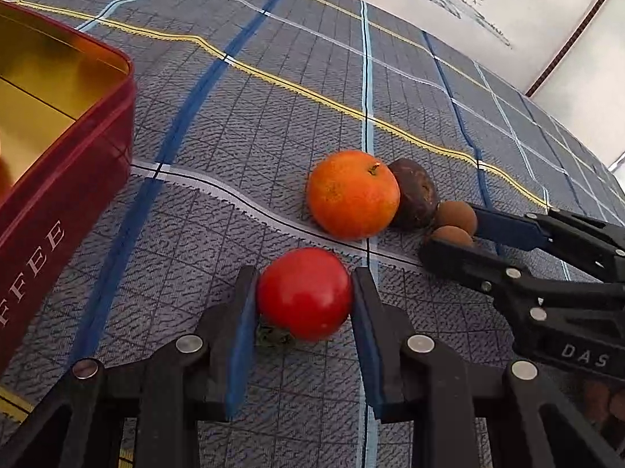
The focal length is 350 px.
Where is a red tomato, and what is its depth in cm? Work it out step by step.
Location: (303, 290)
Endpoints: (266, 268), (348, 314)
Size in the image = sqrt((348 - 266)**2 + (314 - 268)**2) = 94 px
Physical size ~ 2.9 cm
Depth = focal length * physical size / size in the image = 350 * 2.9 / 94 = 10.8 cm
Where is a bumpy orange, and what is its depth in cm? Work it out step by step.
Location: (351, 192)
Endpoints: (326, 158), (379, 232)
Size in the image = sqrt((379 - 326)**2 + (232 - 158)**2) = 91 px
Physical size ~ 3.9 cm
Depth = focal length * physical size / size in the image = 350 * 3.9 / 91 = 15.0 cm
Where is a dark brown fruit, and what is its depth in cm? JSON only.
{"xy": [417, 205], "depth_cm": 16.9}
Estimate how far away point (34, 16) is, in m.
0.101
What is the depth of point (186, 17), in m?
0.239
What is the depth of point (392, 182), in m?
0.155
